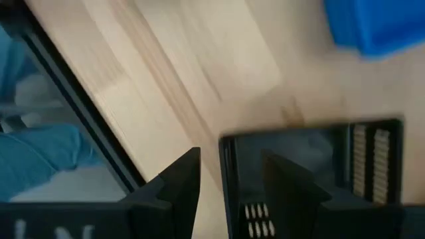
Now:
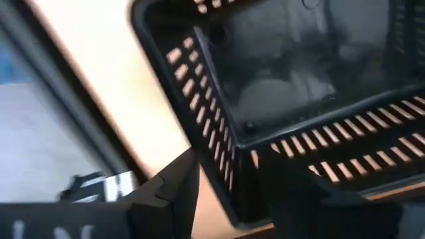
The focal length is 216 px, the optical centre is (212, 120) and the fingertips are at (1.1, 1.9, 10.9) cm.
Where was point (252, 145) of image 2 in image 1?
[247, 202]
